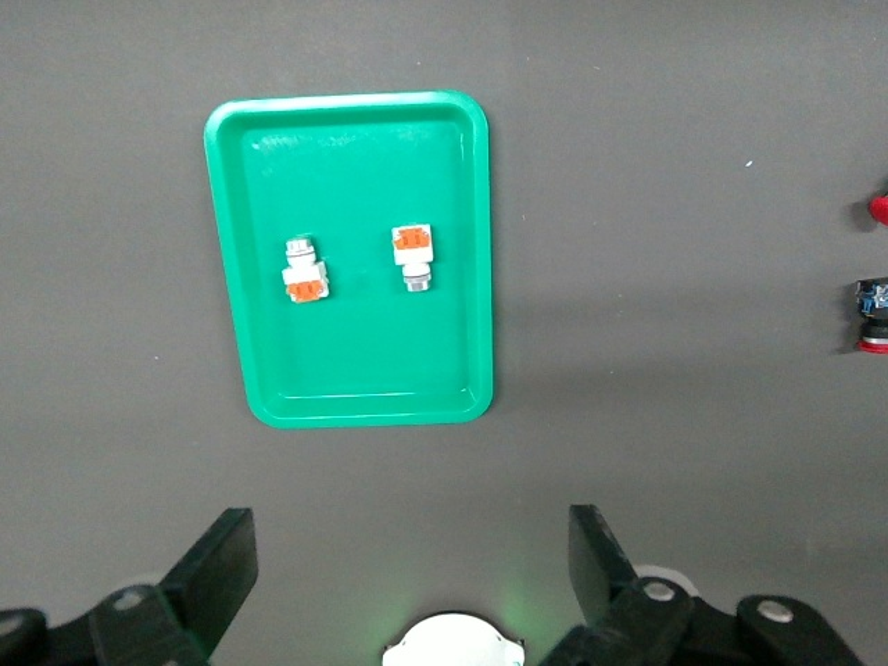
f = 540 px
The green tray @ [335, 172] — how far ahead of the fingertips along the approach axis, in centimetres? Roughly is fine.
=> about 38 centimetres
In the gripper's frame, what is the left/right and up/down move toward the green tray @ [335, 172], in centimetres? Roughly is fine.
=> left: 10 centimetres; up: 19 centimetres
